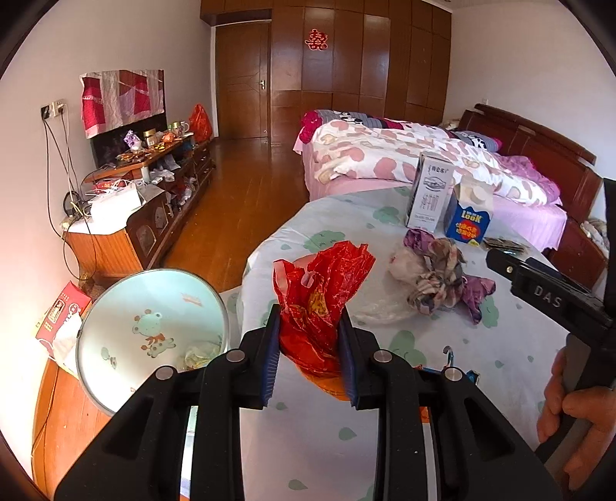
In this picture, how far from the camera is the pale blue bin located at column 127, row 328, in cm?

28.0 cm

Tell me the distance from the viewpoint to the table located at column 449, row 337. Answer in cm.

21.6 cm

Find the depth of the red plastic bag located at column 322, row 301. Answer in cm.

10.8 cm

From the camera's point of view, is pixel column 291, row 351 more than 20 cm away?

No

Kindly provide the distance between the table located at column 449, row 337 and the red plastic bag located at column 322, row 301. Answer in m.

0.196 m

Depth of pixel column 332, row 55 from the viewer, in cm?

232.1 cm

